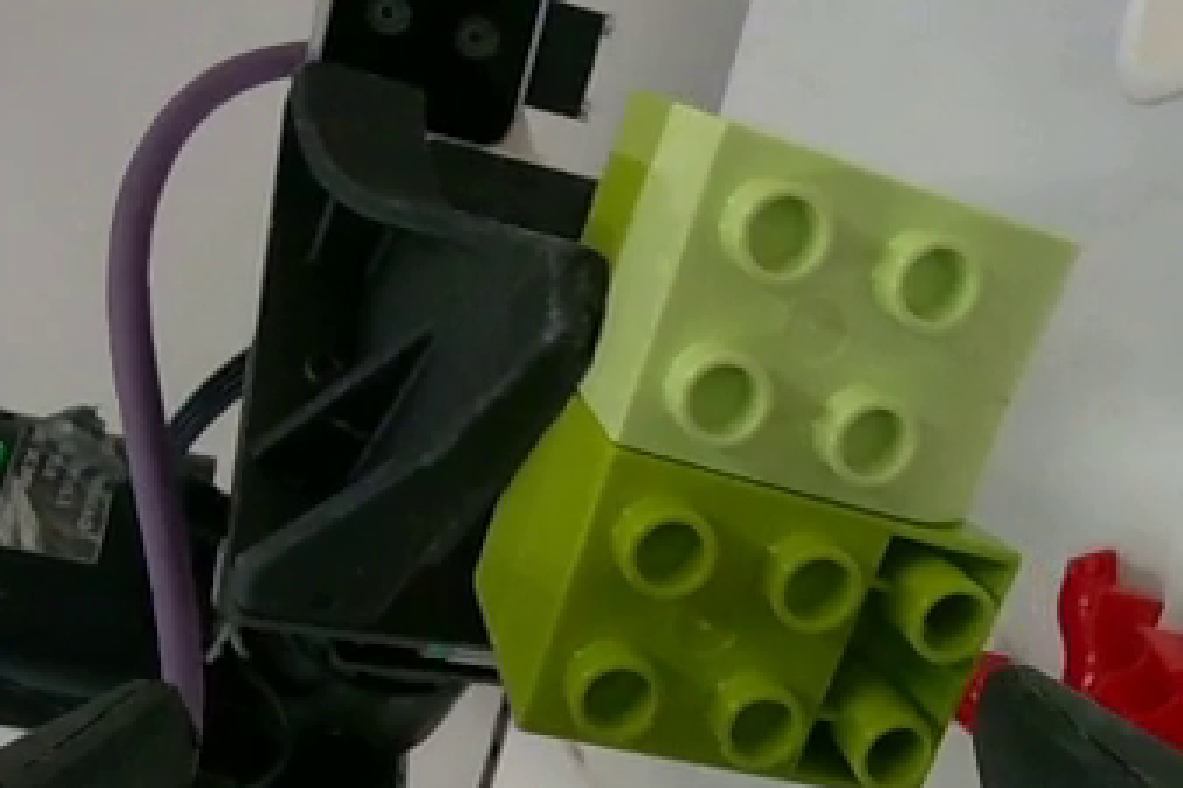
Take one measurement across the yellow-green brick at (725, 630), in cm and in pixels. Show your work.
Physical size: about 3.0 cm
Edge pixels: (684, 758), (772, 489)
Size in pixels = sqrt((772 - 684)^2 + (758 - 489)^2) = 283 px
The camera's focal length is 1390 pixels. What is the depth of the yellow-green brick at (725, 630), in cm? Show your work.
Depth = focal length * physical size / size in pixels = 1390 * 3.0 / 283 = 14.7 cm
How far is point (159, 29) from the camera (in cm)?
67.7
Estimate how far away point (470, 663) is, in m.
0.220
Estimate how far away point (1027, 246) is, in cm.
13.0
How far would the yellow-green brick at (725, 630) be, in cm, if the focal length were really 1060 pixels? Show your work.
Depth = focal length * physical size / size in pixels = 1060 * 3.0 / 283 = 11.2 cm
